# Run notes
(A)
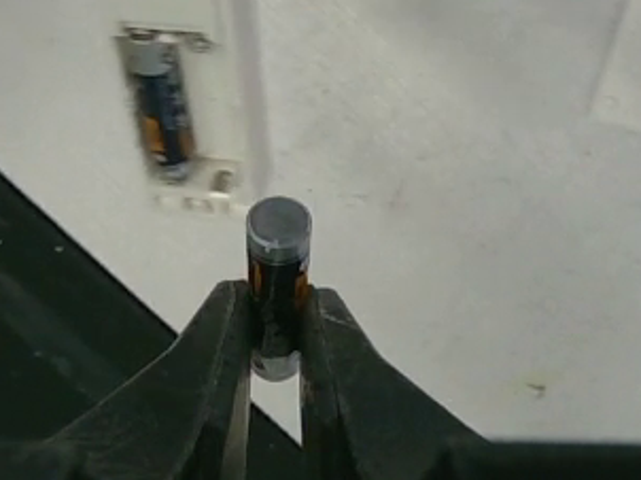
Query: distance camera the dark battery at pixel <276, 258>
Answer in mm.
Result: 133
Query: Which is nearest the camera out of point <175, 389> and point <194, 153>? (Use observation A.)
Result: point <175, 389>
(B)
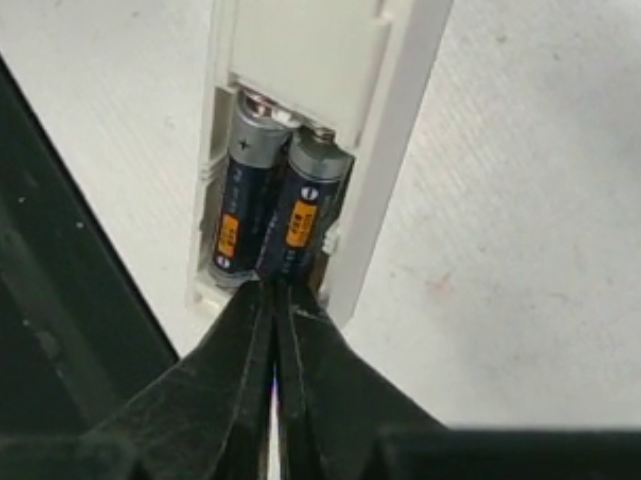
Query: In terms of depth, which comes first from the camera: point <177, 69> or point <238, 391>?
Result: point <238, 391>
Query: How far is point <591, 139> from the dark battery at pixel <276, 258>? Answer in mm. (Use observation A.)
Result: 220
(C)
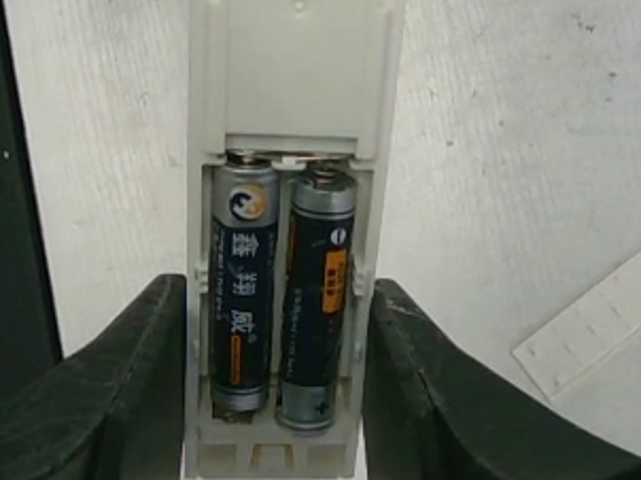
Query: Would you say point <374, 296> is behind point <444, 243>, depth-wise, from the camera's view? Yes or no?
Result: no
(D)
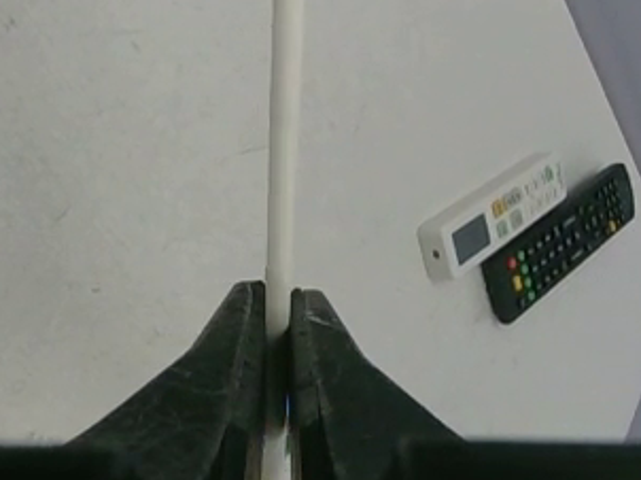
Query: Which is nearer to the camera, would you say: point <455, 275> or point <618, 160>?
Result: point <455, 275>
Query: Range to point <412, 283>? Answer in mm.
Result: 509
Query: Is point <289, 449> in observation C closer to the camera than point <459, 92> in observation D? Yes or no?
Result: yes
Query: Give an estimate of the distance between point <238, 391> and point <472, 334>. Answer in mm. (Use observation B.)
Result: 246
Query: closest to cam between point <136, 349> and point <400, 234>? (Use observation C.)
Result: point <136, 349>
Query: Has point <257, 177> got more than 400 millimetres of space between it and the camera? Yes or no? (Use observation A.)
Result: no
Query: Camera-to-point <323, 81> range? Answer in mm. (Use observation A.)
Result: 339
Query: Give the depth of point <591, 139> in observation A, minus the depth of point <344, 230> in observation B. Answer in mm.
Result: 190
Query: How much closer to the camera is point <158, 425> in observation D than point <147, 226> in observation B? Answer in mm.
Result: 289
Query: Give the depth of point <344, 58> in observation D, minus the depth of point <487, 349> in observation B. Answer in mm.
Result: 135
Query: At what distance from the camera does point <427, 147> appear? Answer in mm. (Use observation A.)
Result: 338
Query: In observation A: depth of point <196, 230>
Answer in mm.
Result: 381
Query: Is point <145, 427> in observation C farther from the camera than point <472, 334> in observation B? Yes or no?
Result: no
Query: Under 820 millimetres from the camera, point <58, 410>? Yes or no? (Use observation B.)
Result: yes
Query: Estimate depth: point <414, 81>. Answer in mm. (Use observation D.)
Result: 509
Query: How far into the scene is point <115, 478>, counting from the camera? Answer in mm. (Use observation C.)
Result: 82
